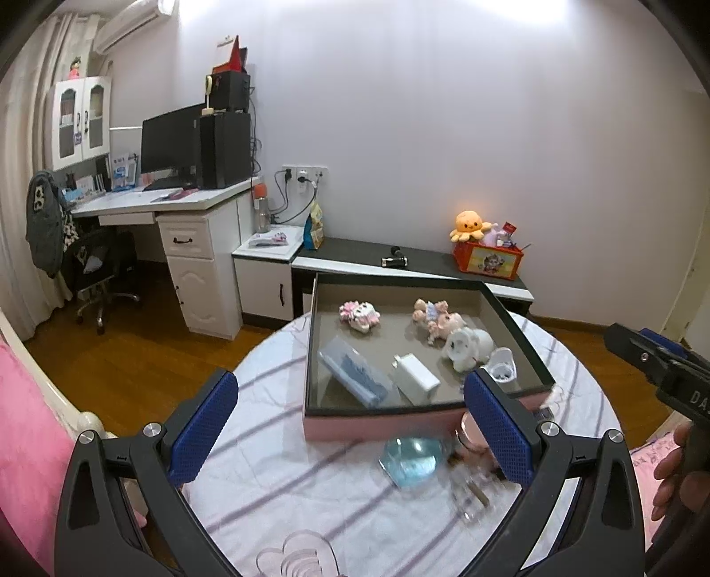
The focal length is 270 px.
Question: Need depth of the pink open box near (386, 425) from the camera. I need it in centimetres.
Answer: 23 cm

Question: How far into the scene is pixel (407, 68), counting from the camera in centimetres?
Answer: 97 cm

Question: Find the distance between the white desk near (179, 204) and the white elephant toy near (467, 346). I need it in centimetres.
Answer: 114 cm

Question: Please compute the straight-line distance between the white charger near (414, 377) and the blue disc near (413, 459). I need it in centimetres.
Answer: 9 cm

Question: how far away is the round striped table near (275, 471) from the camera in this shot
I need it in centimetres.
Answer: 20 cm

